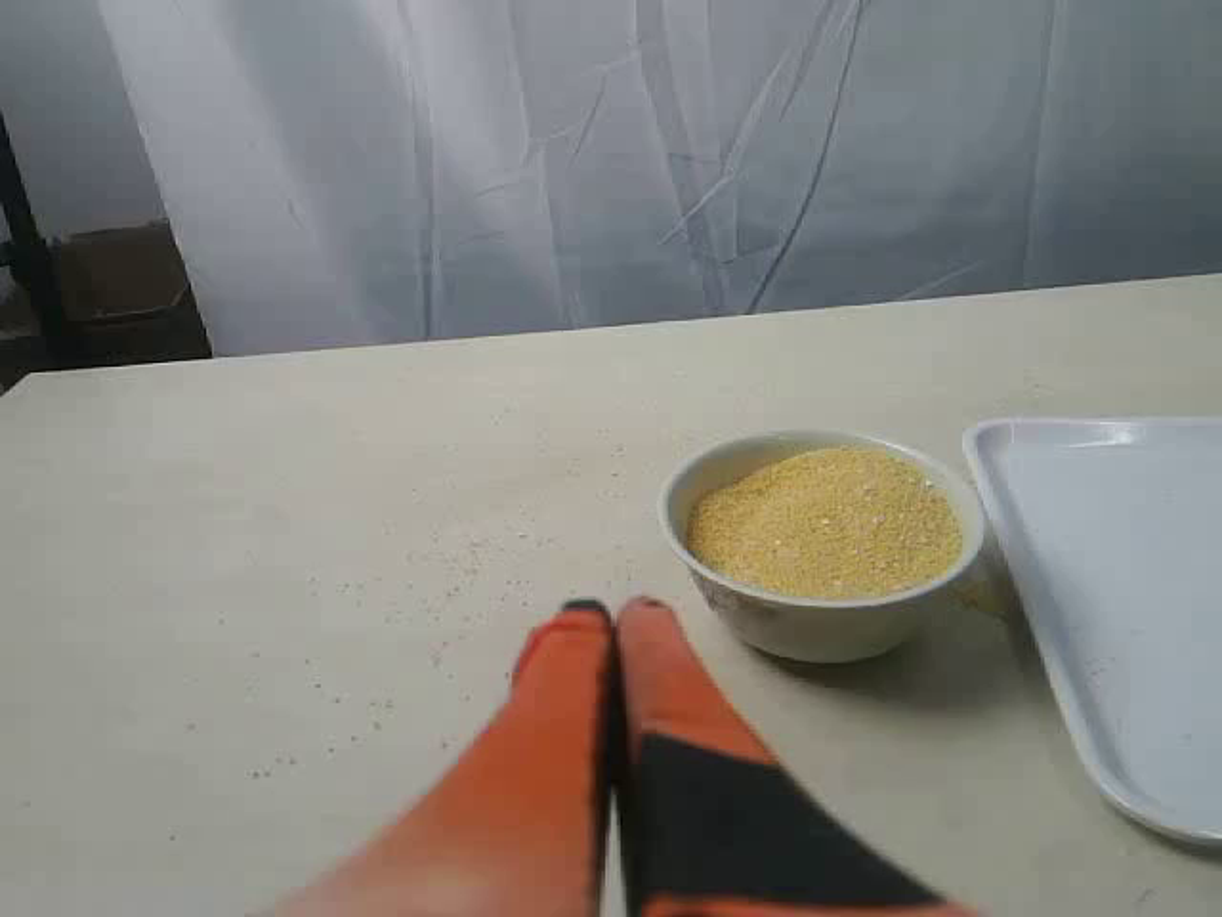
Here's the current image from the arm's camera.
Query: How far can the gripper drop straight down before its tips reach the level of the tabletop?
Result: around 18.8 centimeters
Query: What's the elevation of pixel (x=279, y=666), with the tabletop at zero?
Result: around 0.0 centimeters
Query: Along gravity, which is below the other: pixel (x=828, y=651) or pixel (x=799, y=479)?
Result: pixel (x=828, y=651)
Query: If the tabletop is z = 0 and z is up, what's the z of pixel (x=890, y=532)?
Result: around 4.6 centimeters
